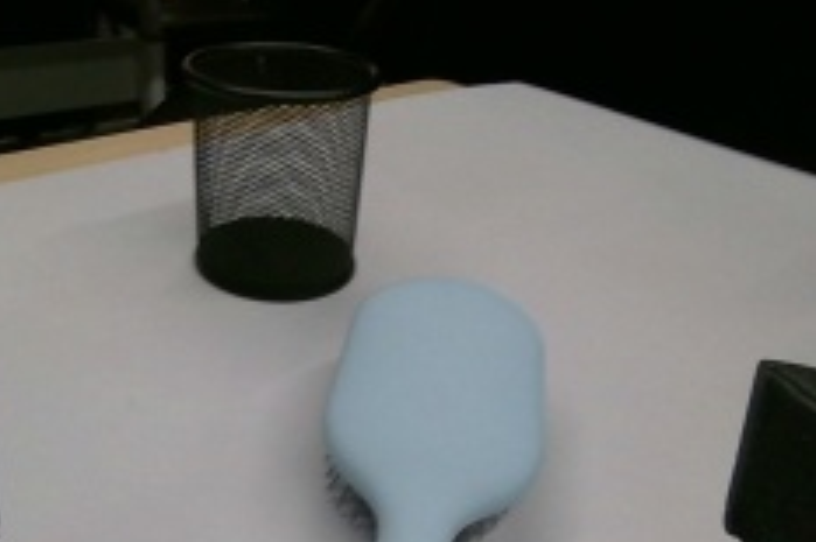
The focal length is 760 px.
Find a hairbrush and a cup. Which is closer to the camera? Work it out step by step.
Hairbrush: at (432, 438), depth: about 23.5 cm
Cup: at (274, 169), depth: about 32.7 cm
Comparison: 23.5 < 32.7
Closer to the camera: hairbrush
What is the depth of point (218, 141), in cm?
32.9
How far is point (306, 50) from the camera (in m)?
0.372
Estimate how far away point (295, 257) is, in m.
0.355
